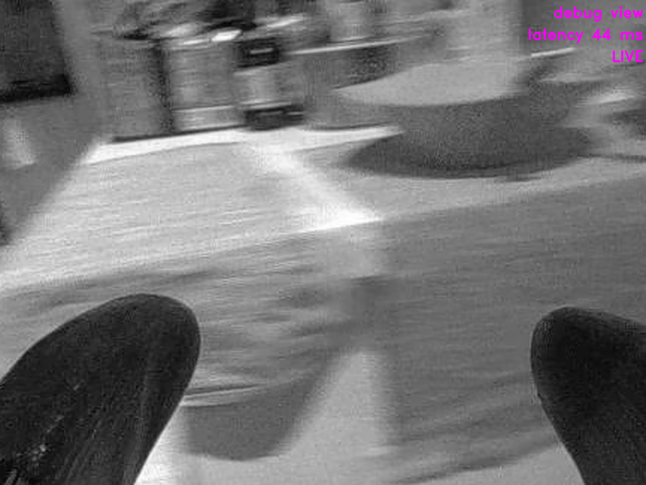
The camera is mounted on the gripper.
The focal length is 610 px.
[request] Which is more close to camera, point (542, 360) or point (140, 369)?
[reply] point (140, 369)
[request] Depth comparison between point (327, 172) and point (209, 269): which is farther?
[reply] point (327, 172)
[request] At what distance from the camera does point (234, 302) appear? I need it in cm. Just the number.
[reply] 34.1
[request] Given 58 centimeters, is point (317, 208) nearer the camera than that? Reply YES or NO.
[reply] YES.
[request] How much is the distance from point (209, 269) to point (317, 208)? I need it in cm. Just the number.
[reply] 8.5
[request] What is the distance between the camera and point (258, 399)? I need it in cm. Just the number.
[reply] 36.7
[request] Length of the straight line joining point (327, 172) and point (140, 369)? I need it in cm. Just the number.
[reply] 39.8
